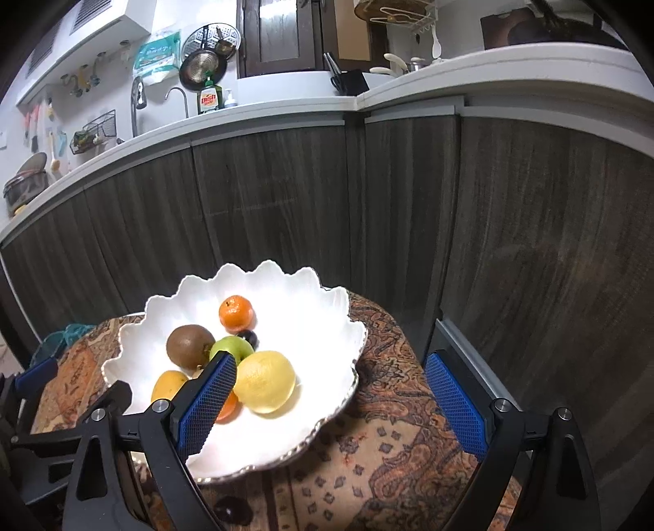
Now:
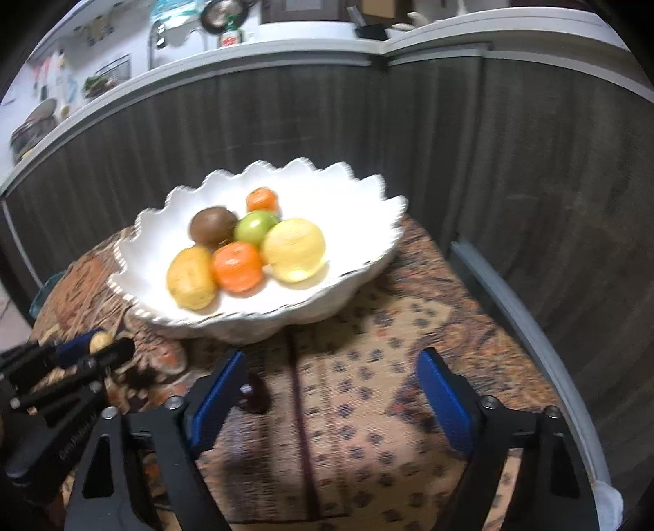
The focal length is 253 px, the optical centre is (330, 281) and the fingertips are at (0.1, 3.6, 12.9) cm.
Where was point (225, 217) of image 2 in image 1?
[199, 340]
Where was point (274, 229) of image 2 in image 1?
[242, 367]
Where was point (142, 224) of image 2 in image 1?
[123, 341]
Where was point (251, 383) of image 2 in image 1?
[233, 506]
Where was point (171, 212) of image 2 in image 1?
[150, 323]
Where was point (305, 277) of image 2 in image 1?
[275, 409]
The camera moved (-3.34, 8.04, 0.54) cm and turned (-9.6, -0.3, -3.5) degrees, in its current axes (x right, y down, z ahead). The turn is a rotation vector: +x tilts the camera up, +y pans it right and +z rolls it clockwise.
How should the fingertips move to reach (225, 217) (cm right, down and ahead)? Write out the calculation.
Same point in image 1: (199, 340)
Lens distortion: too large to triangulate
Estimated depth ≈ 23.8 cm
Right of the camera ≈ -10.8 cm
Down from the camera ≈ -6.5 cm
Offset = (right, down, depth) − fingertips = (-10.8, -6.5, 23.8) − (0.1, 3.6, 12.9) = (-10.9, -10.1, 10.9) cm
If I closed now, would that point be between the fingertips? no
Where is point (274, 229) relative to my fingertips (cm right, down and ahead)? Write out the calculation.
Same point in image 1: (242, 367)
Lens distortion: too large to triangulate
Estimated depth ≈ 20.8 cm
Right of the camera ≈ -4.8 cm
Down from the camera ≈ -4.4 cm
Offset = (right, down, depth) − fingertips = (-4.8, -4.4, 20.8) − (0.1, 3.6, 12.9) = (-4.9, -8.0, 7.9) cm
If I closed now, would that point be between the fingertips? no
